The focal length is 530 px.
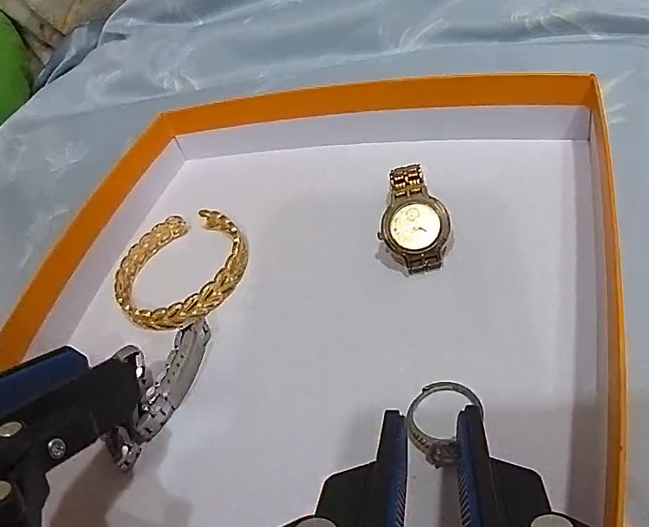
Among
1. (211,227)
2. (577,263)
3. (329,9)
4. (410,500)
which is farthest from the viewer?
(329,9)

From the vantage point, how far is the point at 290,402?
155 millimetres

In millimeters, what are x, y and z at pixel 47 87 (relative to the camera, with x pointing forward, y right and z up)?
(429, -263, 161)

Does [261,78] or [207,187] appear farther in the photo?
[261,78]

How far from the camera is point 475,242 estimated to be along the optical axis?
0.574ft

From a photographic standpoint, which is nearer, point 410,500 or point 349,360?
point 410,500

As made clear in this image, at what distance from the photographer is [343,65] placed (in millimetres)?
315

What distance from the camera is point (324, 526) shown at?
3.07 inches

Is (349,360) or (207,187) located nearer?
(349,360)

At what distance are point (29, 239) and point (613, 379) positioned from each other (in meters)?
0.32

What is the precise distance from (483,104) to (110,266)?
17.6cm

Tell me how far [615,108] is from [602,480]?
171 mm

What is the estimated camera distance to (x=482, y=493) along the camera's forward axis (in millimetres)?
84

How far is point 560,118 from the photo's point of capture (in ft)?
0.63

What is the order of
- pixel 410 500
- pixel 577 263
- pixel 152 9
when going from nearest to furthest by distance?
1. pixel 410 500
2. pixel 577 263
3. pixel 152 9

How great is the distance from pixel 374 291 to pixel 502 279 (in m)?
0.04

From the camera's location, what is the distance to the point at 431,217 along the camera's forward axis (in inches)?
6.76

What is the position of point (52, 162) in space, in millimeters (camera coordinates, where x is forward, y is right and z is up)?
(358, -206, 76)

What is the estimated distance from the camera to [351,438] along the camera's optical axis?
0.462ft

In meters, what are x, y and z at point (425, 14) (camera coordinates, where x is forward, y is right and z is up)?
(0.297, 0.056, 0.153)

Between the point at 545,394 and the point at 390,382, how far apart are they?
0.144 ft

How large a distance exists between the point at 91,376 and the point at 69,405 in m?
0.01

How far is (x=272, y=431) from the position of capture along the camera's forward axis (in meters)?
0.15
